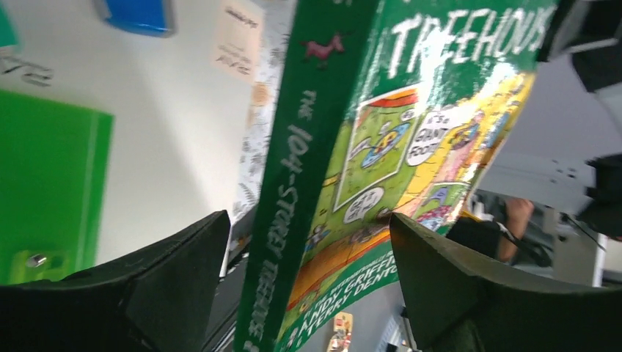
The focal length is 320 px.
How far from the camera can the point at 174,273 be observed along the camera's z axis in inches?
3.51

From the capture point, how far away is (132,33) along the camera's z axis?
266 mm

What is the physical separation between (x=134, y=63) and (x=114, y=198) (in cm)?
11.6

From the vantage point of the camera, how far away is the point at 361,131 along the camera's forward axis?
0.286 ft

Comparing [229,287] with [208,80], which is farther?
[229,287]

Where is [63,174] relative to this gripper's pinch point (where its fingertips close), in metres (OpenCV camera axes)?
(-0.179, -0.022, 0.077)

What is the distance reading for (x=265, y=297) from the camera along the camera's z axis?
0.371 feet

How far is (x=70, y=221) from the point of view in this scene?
23.0 centimetres

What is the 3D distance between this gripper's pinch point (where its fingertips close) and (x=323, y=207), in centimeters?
5.6

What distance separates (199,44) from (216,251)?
10.08 inches

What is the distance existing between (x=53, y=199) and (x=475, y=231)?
0.90 meters

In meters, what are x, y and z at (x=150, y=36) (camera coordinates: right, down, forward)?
(-0.141, -0.125, 0.272)

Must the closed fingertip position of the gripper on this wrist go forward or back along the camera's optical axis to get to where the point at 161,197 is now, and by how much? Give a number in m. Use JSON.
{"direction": "forward", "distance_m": 0.139}

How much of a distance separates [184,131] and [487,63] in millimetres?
265

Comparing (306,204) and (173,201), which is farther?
(173,201)

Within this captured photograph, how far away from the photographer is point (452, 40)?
3.63 inches

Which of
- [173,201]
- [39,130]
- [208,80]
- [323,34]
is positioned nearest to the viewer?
[323,34]

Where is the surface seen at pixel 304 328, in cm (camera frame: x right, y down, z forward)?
(-0.3, 6.6, 13.9)

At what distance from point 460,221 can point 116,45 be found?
35.00 inches

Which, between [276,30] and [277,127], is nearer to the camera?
[277,127]

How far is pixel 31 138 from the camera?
0.21 m

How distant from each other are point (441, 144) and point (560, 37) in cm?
7.3

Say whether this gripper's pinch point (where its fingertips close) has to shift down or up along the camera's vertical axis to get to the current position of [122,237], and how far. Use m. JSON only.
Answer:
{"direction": "down", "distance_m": 0.030}

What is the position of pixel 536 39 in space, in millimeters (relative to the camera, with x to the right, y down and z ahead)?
(95, -59, 133)

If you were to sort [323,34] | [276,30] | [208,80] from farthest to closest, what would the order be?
[276,30] → [208,80] → [323,34]

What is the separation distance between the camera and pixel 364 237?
13.3 cm

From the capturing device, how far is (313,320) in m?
0.14
